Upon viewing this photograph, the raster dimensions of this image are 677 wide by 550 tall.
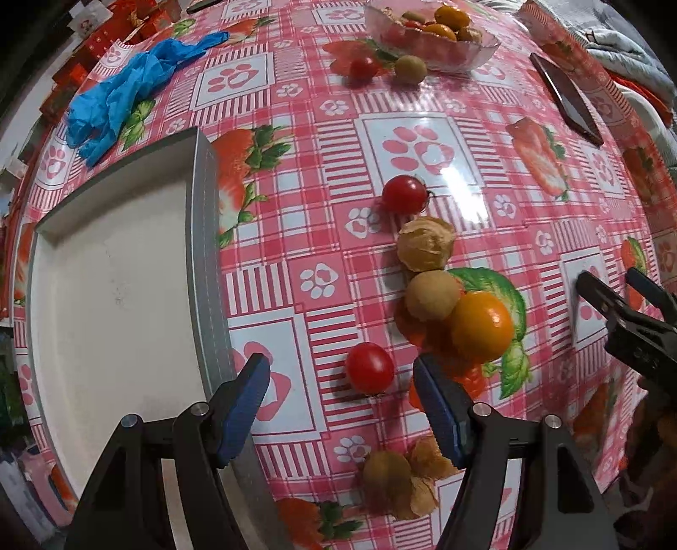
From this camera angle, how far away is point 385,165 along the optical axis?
5.78 inches

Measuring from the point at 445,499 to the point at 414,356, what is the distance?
4.14 inches

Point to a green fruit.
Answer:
(410, 67)

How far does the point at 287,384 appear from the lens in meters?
0.129

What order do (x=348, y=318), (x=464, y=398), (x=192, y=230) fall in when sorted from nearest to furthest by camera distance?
(x=464, y=398) < (x=192, y=230) < (x=348, y=318)

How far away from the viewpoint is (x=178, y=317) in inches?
5.08

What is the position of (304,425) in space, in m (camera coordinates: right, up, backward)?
(-0.020, -0.074, -0.125)

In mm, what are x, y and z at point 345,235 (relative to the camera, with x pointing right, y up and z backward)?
(2, 29, -140)

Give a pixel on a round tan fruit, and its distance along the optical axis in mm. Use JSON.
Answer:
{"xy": [432, 295], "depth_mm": 116}

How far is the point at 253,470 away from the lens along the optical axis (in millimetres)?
107

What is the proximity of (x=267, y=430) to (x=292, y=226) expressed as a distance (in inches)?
4.51

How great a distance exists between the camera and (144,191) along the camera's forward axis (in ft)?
0.454

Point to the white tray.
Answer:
(110, 296)

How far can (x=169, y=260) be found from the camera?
0.133 metres

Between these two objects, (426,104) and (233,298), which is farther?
(426,104)

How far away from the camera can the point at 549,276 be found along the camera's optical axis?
0.454 ft

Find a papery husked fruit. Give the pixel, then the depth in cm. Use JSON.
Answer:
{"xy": [425, 244], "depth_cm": 11.5}

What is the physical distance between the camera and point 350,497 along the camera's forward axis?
0.119 metres

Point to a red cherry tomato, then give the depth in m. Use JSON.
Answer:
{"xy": [370, 367], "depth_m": 0.113}

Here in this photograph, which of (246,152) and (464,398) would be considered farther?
(246,152)

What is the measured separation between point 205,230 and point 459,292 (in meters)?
0.130

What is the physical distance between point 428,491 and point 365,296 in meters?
0.115
